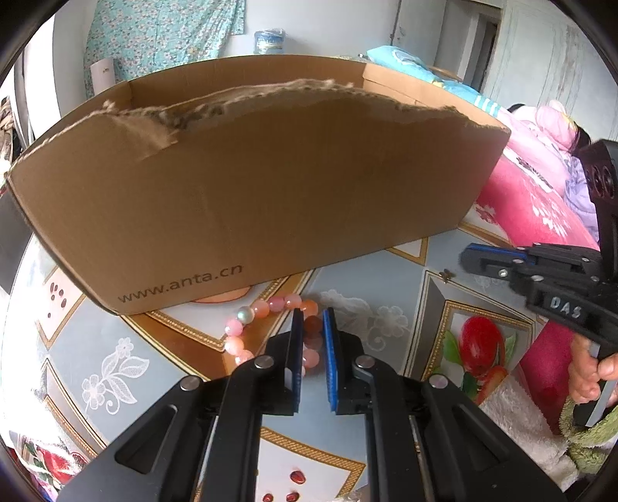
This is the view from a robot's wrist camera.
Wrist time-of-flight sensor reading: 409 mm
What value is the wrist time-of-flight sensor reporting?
409 mm
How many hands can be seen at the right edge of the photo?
One hand can be seen there.
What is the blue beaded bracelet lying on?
The beaded bracelet is pink rather than blue, and it is lying on a patterned tabletop.
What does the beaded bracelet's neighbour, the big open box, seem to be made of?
It seems to be made of brown cardboard.
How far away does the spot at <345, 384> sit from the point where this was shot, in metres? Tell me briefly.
Somewhere near 0.072 metres.
